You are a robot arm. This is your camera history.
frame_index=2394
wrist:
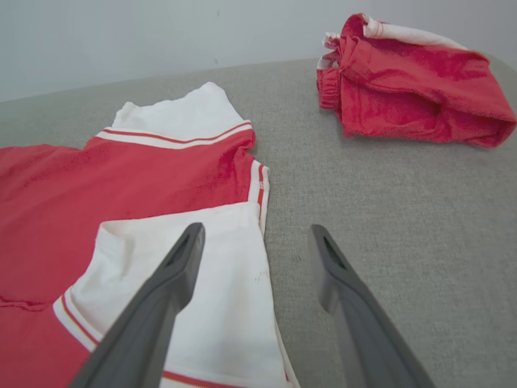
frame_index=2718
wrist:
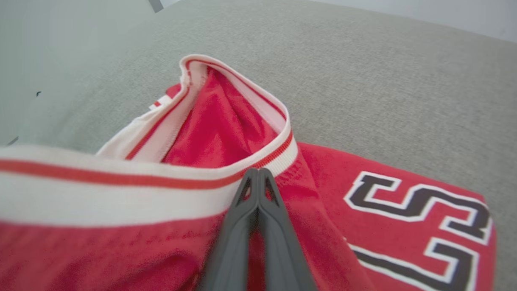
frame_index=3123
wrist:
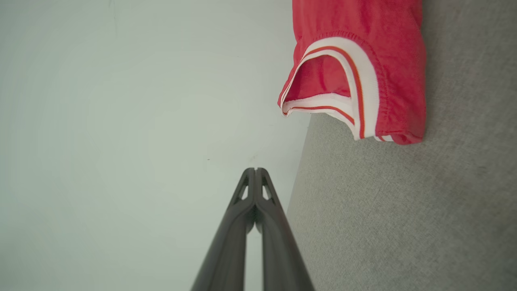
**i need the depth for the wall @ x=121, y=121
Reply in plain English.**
Depth: 46.1 centimeters.

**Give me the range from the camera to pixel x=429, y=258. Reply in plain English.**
Looks like 13.4 centimeters.

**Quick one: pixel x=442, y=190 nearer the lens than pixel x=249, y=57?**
Yep.

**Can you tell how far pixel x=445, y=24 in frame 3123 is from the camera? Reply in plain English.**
I'd say 13.7 centimeters.

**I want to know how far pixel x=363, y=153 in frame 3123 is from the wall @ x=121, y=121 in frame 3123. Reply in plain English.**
Around 50.6 centimeters.

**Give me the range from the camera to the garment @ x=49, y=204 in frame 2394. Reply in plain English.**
Roughly 22.9 centimeters.

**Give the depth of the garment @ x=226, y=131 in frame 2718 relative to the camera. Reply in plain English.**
I'd estimate 14.8 centimeters.

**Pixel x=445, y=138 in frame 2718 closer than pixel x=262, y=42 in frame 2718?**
Yep.

